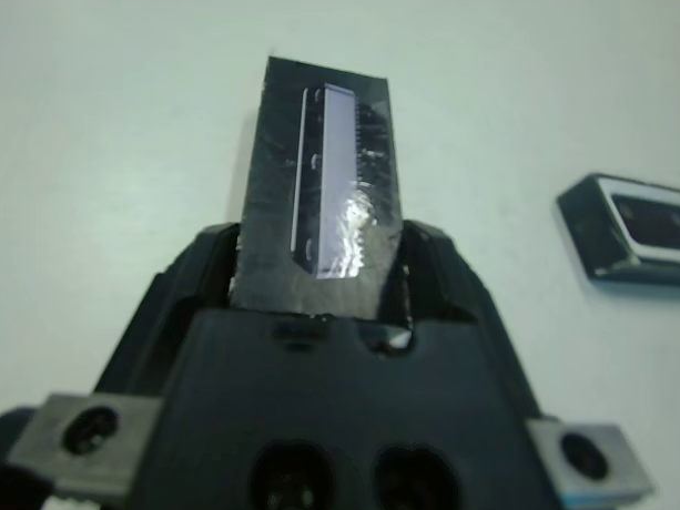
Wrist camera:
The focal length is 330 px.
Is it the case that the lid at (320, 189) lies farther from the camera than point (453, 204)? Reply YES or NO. NO
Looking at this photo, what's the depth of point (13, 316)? 10.0 cm
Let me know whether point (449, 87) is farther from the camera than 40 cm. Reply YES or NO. NO
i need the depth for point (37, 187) 12.1 cm
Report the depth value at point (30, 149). 12.8 cm
